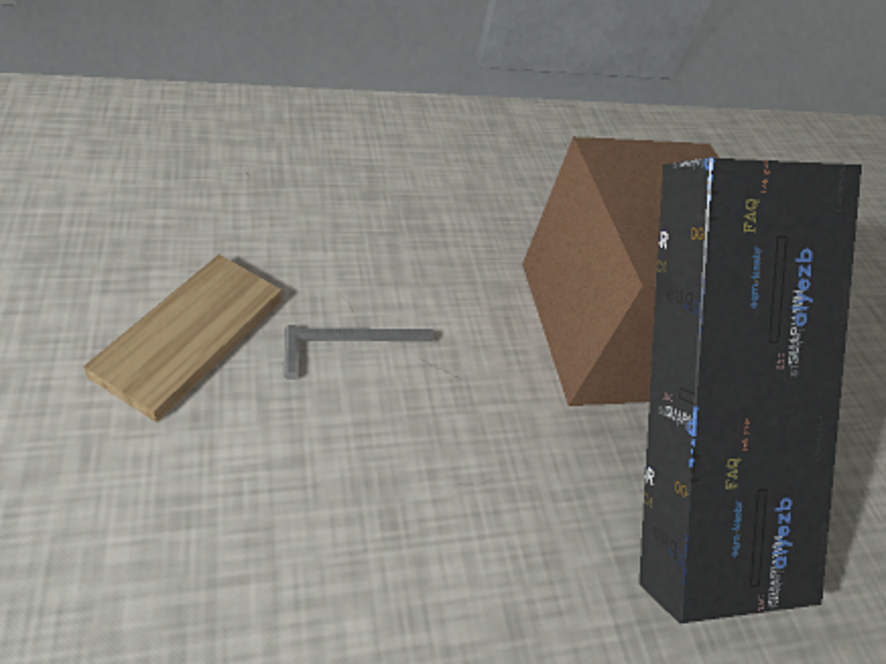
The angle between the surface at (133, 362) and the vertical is 90 deg.
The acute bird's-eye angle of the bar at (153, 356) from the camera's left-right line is 61 deg.
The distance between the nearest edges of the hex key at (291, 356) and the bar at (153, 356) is 1.1 cm.
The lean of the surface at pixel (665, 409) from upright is 0 deg.
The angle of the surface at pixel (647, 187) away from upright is 90 deg.
